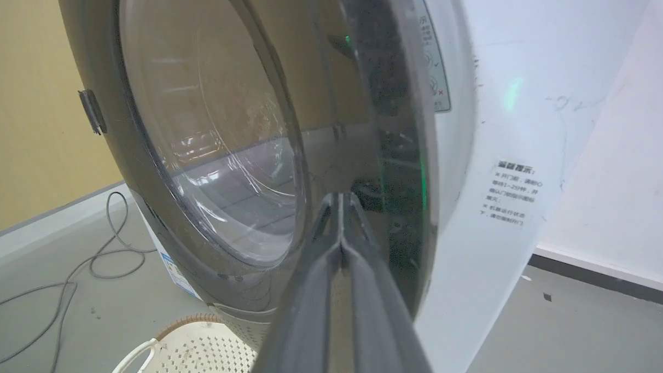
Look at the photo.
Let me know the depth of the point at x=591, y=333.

55.6cm.

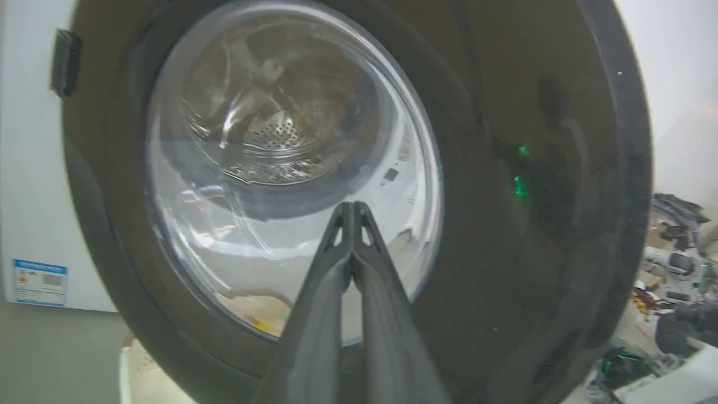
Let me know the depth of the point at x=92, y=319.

48.5cm.

